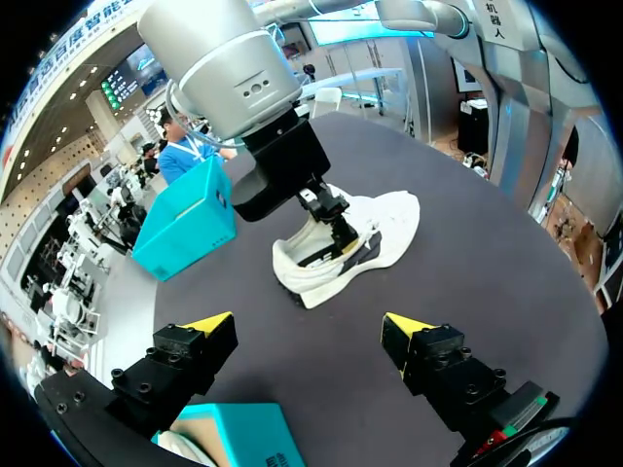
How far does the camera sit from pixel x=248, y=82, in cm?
Pixel x=248, y=82 sits about 12.0 centimeters away.
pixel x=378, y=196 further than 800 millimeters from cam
no
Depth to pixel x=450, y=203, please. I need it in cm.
Looks like 37.2 centimeters.
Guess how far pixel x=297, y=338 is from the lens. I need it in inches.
The depth is 12.1 inches.
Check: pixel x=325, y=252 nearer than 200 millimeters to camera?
no
